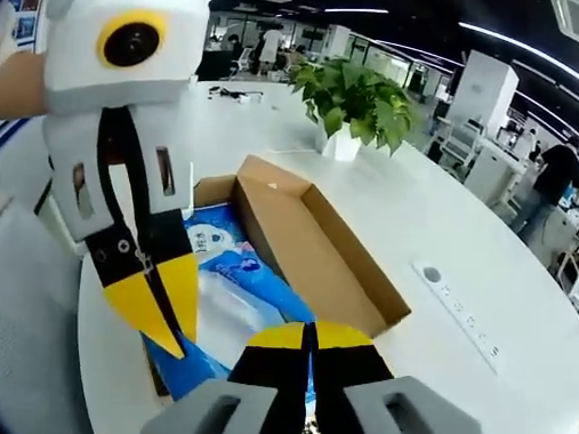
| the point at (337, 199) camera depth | 21.1 inches |
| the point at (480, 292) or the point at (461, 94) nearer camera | the point at (480, 292) |
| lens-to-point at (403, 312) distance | 11.1 inches |
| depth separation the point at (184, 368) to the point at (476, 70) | 122.1 inches |
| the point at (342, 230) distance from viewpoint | 15.3 inches |
